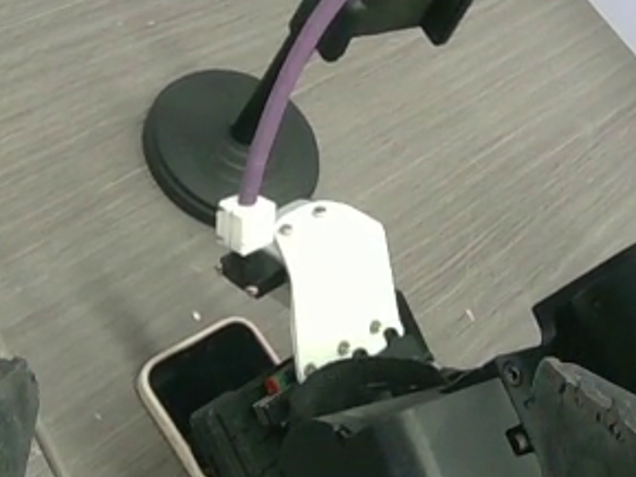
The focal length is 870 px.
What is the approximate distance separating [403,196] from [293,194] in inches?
3.70

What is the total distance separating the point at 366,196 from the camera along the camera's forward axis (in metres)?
0.570

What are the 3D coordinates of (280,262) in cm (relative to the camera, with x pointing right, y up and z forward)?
(-1.5, -1.0, 34.5)

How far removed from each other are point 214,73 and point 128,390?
21.2 centimetres

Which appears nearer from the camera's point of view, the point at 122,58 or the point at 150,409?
the point at 150,409

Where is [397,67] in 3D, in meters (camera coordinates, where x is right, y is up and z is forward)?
(0.058, 0.126, 0.642)

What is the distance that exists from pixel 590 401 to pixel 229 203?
247 millimetres

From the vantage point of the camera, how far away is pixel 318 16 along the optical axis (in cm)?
34.7

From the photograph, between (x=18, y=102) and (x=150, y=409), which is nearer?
(x=150, y=409)

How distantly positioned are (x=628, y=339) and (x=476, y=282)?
0.344 metres

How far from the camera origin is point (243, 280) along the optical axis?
35.3cm

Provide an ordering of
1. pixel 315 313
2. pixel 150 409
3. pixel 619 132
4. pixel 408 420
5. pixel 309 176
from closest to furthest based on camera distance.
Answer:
pixel 408 420 → pixel 315 313 → pixel 150 409 → pixel 309 176 → pixel 619 132

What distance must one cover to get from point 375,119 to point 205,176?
0.512 ft

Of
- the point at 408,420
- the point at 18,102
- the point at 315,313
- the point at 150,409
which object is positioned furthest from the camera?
the point at 18,102

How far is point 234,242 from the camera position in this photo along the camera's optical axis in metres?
0.351

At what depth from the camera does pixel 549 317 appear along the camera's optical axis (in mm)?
266

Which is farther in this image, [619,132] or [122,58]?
[619,132]

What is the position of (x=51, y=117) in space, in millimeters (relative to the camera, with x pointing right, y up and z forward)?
(-153, 70, 497)

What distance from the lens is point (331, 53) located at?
0.382 metres

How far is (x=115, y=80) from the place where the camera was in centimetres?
52.8

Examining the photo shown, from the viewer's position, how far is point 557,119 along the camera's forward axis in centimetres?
69.4

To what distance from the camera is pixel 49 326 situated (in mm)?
438

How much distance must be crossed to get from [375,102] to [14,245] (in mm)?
277
